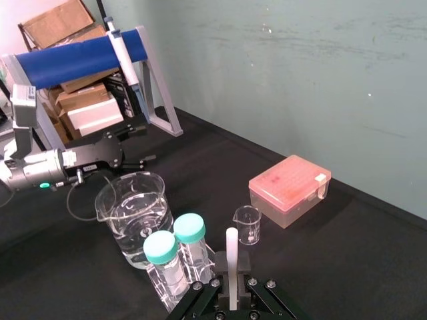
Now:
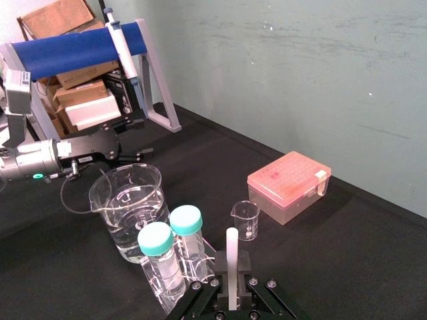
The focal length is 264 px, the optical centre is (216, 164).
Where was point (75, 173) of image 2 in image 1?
[80, 181]
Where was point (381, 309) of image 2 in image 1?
[381, 310]
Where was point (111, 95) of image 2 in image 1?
[112, 97]
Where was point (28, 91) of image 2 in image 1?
[34, 105]
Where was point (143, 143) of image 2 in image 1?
[146, 149]
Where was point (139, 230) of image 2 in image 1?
[144, 237]
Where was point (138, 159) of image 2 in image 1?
[141, 166]
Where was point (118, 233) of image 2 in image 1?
[123, 239]
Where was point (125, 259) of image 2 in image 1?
[131, 265]
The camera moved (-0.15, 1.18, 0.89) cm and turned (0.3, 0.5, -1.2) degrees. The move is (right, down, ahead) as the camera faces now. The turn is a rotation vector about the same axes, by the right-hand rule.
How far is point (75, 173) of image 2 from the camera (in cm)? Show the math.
Match in image 1: (80, 181)
Lens distortion: small
Corrected for the turn = (80, 181) rotated by (-0.3, -0.5, 1.2) degrees = (77, 180)
Parallax in y = 180 - 173 = 7 px, too small to triangulate
Depth: about 41.0 cm
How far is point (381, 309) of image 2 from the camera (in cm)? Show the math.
Match in image 1: (381, 310)
Lens distortion: small
Corrected for the turn = (381, 310) rotated by (-0.3, -0.5, 1.2) degrees = (375, 314)
Parallax in x = 375 - 381 = -6 px, too small to triangulate
Depth: about 29.8 cm
